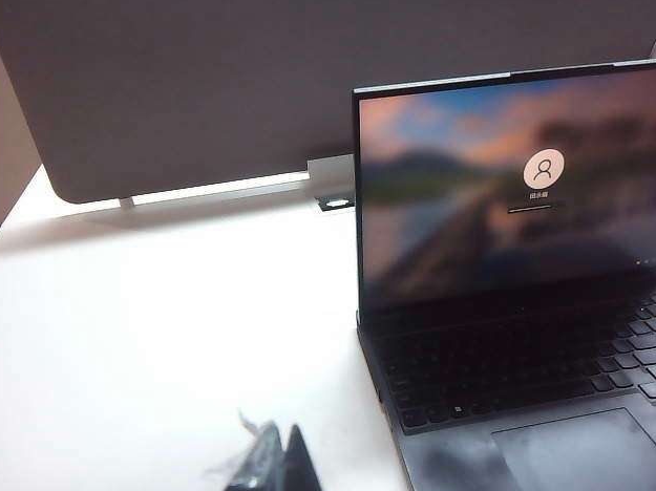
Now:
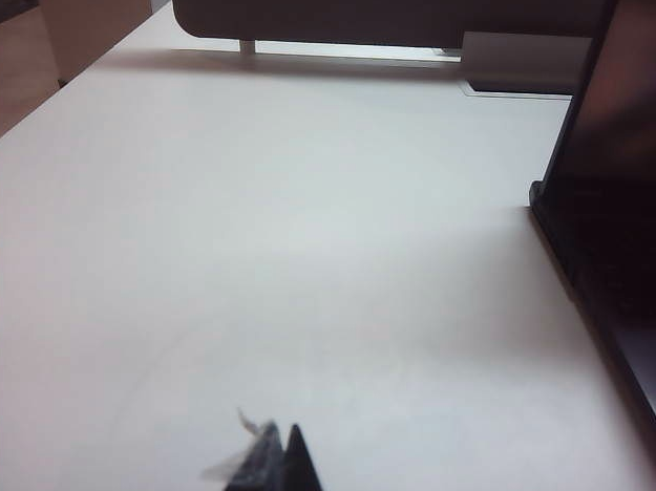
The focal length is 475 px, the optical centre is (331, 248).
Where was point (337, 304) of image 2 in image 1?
[211, 464]
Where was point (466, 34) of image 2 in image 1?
[309, 162]
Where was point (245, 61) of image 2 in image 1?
[126, 216]
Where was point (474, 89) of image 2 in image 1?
[321, 208]
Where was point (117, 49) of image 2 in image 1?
[4, 228]
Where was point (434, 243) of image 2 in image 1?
[285, 383]
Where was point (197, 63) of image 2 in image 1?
[82, 229]
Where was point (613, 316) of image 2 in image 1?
[400, 427]
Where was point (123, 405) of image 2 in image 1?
out of view
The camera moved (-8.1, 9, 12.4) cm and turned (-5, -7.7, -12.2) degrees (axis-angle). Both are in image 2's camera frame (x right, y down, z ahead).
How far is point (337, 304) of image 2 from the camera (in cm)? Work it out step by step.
In image 1: (211, 464)
Lens distortion: small
Corrected for the turn = (211, 464) rotated by (5, 7.7, 12.2) degrees = (244, 389)
Parallax in x = 244 − 337 = -93 px
Pixels from centre = 244 − 331 = -87 px
Depth = (focal length × move right − pixels from centre × move ahead) / parallax = (475 × (-8.1) − (-87) × 12.4) / (-93) = (-3847.5 − (-1078.8)) / (-93) = -2768.7 / (-93) = 29.8 cm
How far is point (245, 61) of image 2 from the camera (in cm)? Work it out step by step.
In image 1: (126, 216)
Lens distortion: small
Corrected for the turn = (126, 216) rotated by (5, 7.7, 12.2) degrees = (211, 142)
Parallax in y = 142 − 61 = 81 px
Pixels from centre = 142 − 248 = -106 px
Depth = (focal length × move down − pixels from centre × move ahead) / parallax = (475 × 9 − (-106) × 12.4) / 81 = (4275 − (-1314.4)) / 81 = 5589.4 / 81 = 69.0 cm
